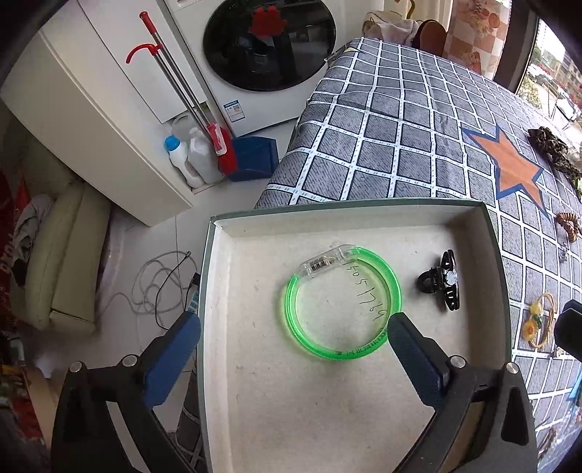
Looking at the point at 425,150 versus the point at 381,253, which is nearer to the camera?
the point at 381,253

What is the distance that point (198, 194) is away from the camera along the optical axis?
0.96 metres

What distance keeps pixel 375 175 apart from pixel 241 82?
84.4 cm

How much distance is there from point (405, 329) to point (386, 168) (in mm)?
156

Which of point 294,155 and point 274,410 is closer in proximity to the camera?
point 274,410

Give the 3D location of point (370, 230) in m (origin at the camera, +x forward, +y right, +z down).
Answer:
(0.164, 0.058, -0.014)

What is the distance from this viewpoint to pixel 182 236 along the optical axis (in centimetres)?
88.9

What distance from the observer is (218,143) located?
0.73 meters

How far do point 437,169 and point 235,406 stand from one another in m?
0.28

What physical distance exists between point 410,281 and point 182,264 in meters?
0.88

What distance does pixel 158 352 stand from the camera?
68 millimetres

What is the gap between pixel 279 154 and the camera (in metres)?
0.95

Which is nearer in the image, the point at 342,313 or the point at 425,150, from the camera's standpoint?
the point at 342,313

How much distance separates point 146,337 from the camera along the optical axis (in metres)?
0.76

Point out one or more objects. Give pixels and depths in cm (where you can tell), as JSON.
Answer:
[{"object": "washing machine", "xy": [269, 44]}, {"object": "white floor", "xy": [327, 400], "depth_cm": 12.8}, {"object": "green bangle", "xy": [342, 302]}]

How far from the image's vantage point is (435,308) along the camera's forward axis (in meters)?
0.14

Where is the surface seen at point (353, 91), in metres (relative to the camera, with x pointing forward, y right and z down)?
(0.235, 0.079, -0.206)

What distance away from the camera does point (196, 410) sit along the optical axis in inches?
5.44
